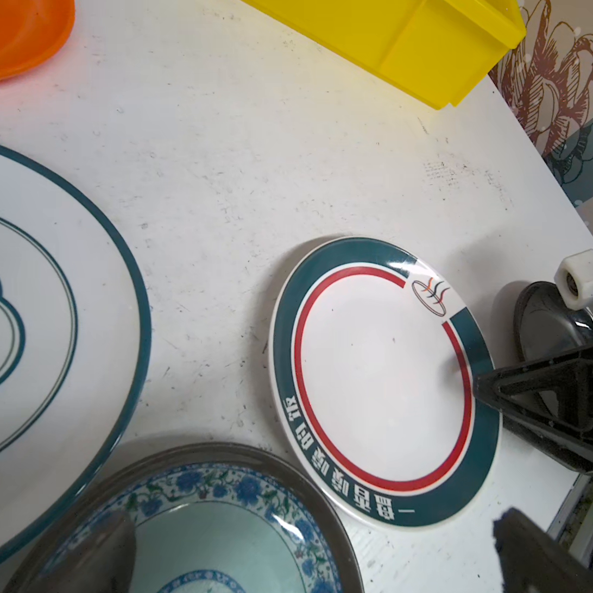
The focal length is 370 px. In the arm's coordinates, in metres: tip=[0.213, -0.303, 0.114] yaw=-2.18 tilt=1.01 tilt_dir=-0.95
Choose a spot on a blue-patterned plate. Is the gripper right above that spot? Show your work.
Blue-patterned plate: at (225, 563)
Going straight down, the gripper lands at: (218, 519)
Error right in the image ≈ 0.005 m
Error up in the image ≈ -0.017 m
Image right, in the arm's axes = (cos(yaw), sin(yaw)) = (cos(-2.18), sin(-2.18)) = (-0.572, -0.820)
Image up, in the arm's axes = (-sin(yaw), cos(yaw)) = (0.820, -0.572)
Move = error right × image right + error up × image up = 0.005 × (-0.572, -0.820) + (-0.017) × (0.820, -0.572) = (-0.017, 0.006) m
Goal = tip + move = (0.213, -0.303) + (-0.017, 0.006) = (0.196, -0.297) m
Length of the move = √((-0.017)² + 0.006²) = 0.018 m
Lined up (within 0.02 m)? 0.018 < 0.02, so yes
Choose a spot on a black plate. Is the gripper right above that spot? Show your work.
Black plate: at (552, 333)
Going straight down, the gripper lands at: (218, 519)
Error right in the image ≈ 0.302 m
Error up in the image ≈ 0.146 m
Image right, in the arm's axes = (cos(yaw), sin(yaw)) = (cos(-2.18), sin(-2.18)) = (-0.572, -0.820)
Image up, in the arm's axes = (-sin(yaw), cos(yaw)) = (0.820, -0.572)
Move = error right × image right + error up × image up = 0.302 × (-0.572, -0.820) + 0.146 × (0.820, -0.572) = (-0.053, -0.331) m
Goal = tip + move = (0.213, -0.303) + (-0.053, -0.331) = (0.160, -0.634) m
Length of the move = √((-0.053)² + (-0.331)²) = 0.335 m
Lined up (within 0.02 m)? 0.335 ≥ 0.02, so no
